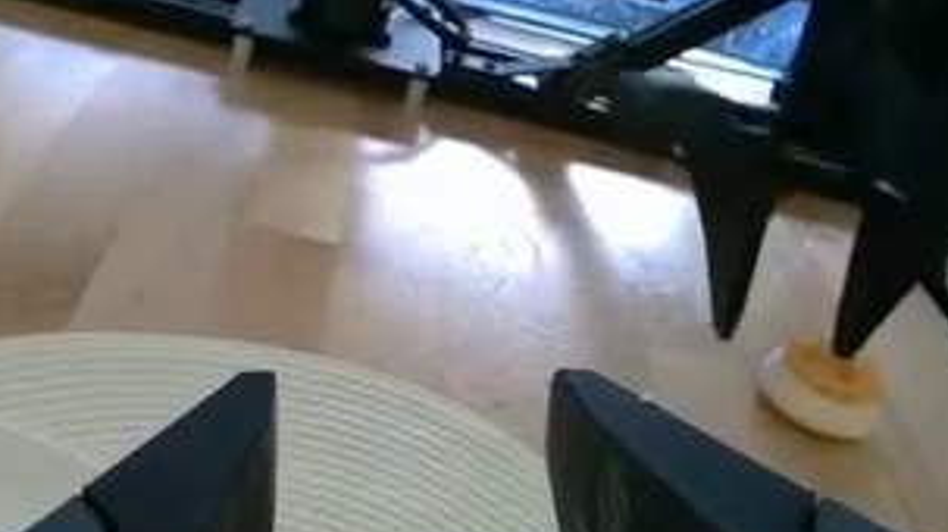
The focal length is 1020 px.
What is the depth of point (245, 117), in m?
0.54
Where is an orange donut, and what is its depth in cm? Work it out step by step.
Location: (824, 389)
Edges: (804, 431), (836, 356)
Size in pixels = sqrt((836 - 804)^2 + (431 - 356)^2) = 82 px
Real size ≈ 3.5 cm
Distance from the camera = focal length * real size / size in pixels = 1020 * 3.5 / 82 = 43.5 cm
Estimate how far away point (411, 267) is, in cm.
45.0
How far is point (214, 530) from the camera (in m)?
0.07
